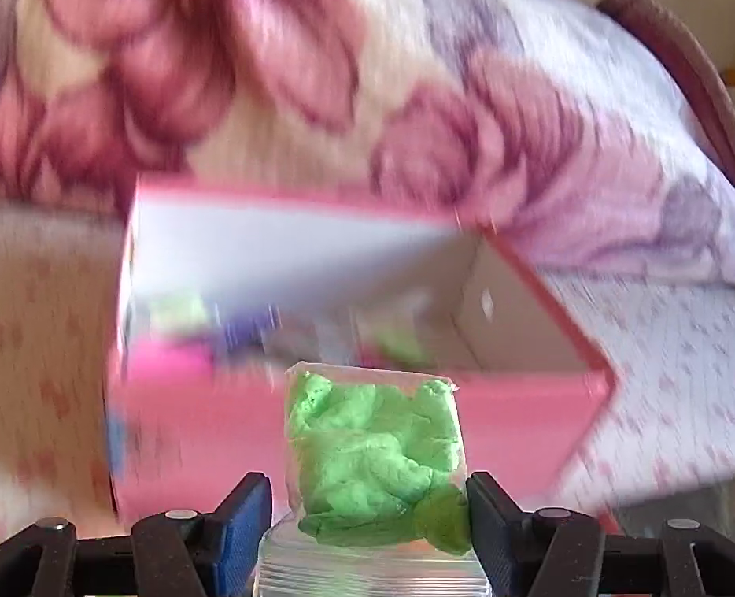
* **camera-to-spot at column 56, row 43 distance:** 46.1 centimetres
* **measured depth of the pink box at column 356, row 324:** 47.5 centimetres
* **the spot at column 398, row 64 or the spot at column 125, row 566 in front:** the spot at column 125, row 566
